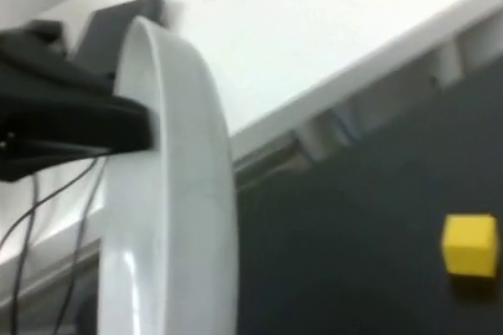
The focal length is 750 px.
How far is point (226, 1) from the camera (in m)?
1.08
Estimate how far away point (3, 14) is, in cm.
143.0
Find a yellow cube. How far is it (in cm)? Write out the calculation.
Location: (470, 245)
Edge pixels: (470, 215), (470, 276)
Span in the image = 276 - 215 = 61 px
Physical span ≈ 5.0 cm
Depth = focal length × physical span / span in the image = 750 × 5.0 / 61 = 61.5 cm
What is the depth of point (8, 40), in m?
0.34
